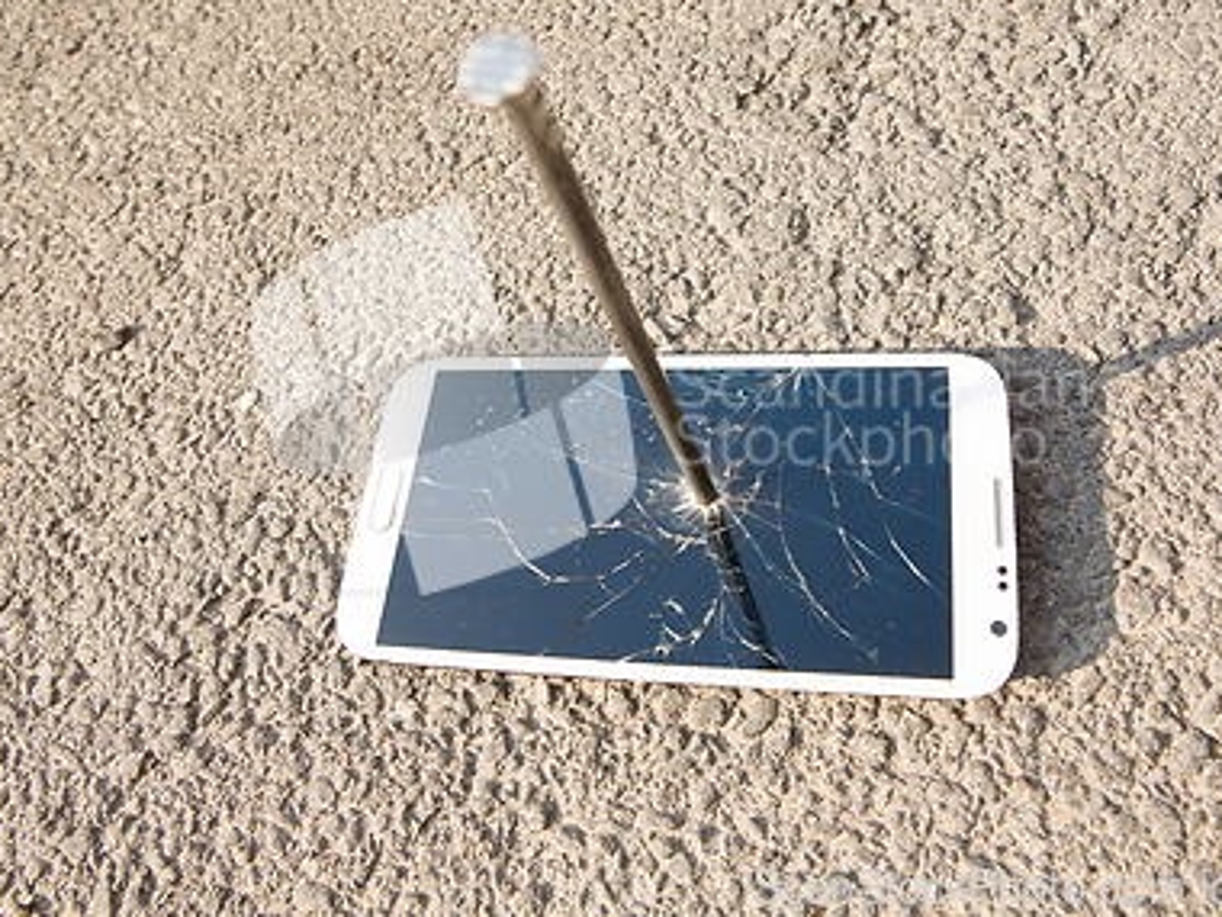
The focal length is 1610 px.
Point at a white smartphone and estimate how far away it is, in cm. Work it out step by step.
Position in the image: (635, 555)
Opposite edges: (358, 522), (1008, 529)
Size in pixels = √((1008 - 358)² + (529 - 522)²) = 650 px
Actual size ≈ 15.8 cm
Distance = focal length × actual size / size in pixels = 1610 × 15.8 / 650 = 39.1 cm
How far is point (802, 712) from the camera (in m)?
0.38
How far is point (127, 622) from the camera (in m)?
0.42
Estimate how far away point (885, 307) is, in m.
0.43
